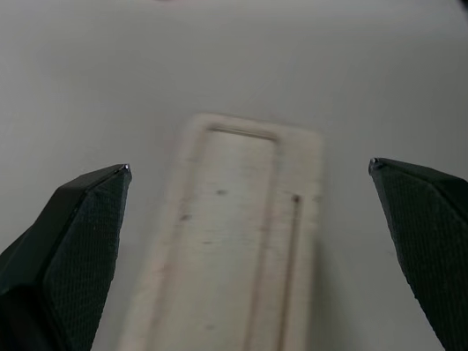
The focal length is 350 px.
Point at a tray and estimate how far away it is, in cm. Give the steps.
Location: (237, 235)
Endpoints: (153, 238), (315, 260)
Span in pixels = sqrt((315 - 153)^2 + (260 - 238)^2) = 163 px
Physical span: about 6.1 cm
Distance = focal length * physical span / span in pixels = 350 * 6.1 / 163 = 13.1 cm
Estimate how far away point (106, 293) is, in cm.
8.0
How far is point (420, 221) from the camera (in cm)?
7.8
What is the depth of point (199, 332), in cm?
11.8
